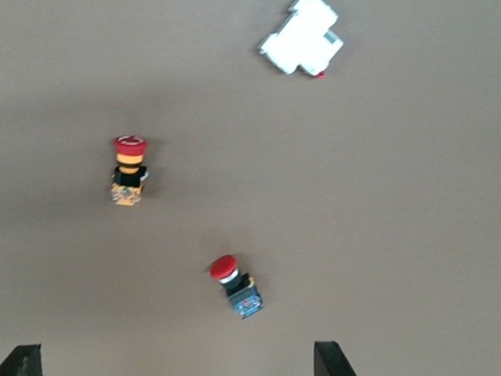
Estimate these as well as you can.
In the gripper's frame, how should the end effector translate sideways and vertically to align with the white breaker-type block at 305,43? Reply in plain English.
To center the white breaker-type block at 305,43 on the tool axis, the gripper moves 0.117 m right and 0.168 m up.
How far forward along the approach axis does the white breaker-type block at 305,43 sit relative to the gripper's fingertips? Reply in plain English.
Looks like 0.348 m.
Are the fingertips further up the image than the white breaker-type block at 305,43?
No.
